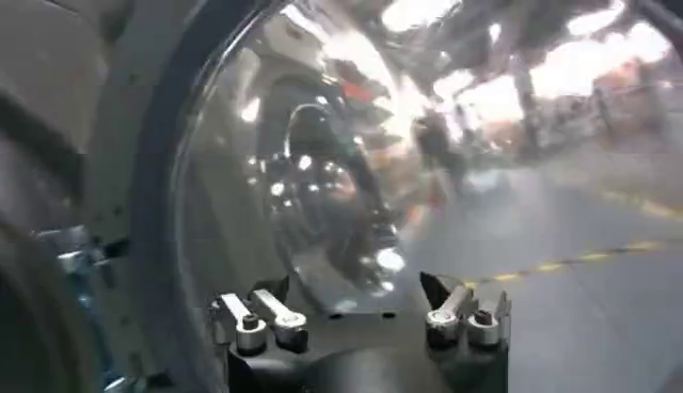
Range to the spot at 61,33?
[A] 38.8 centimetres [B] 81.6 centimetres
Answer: A
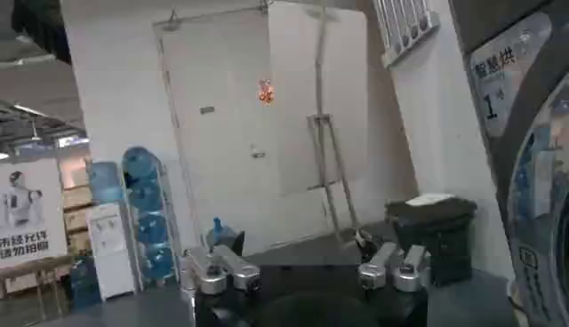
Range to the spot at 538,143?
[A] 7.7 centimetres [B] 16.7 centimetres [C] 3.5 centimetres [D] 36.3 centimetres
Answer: D
